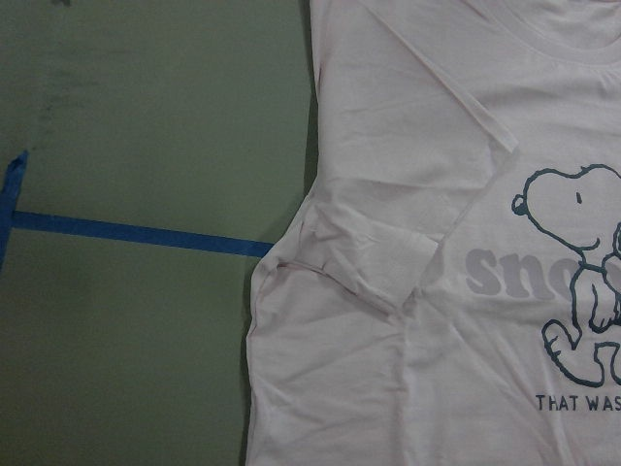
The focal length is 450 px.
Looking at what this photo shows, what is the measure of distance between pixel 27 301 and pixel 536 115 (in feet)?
1.246

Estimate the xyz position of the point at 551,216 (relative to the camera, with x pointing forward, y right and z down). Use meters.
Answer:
(0.344, 0.183, -0.015)

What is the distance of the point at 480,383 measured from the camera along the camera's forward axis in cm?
30.3

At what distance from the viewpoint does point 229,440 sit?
10.44 inches

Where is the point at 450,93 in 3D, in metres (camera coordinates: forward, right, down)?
(0.345, 0.107, -0.109)

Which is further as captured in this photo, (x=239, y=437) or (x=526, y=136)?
(x=526, y=136)

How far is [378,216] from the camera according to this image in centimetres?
31.1

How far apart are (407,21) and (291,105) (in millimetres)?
121

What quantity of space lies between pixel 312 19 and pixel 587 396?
336 millimetres

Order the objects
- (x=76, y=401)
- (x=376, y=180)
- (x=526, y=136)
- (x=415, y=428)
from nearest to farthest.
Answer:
(x=76, y=401) < (x=415, y=428) < (x=376, y=180) < (x=526, y=136)

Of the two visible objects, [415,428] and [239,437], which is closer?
[239,437]

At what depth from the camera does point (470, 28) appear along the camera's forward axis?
0.361m

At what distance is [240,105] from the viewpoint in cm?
30.6

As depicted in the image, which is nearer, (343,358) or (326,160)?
(343,358)

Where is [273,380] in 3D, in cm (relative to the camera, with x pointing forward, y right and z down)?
(27.5, -2.3, 8.8)

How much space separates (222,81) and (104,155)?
92 millimetres

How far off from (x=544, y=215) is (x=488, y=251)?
0.194 feet

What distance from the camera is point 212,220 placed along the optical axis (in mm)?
287

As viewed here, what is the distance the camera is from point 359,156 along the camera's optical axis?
0.317m

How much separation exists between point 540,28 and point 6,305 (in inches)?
17.33

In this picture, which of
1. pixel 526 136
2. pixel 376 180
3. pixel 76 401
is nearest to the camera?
pixel 76 401

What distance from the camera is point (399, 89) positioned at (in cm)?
33.6

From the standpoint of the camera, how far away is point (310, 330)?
0.286 metres
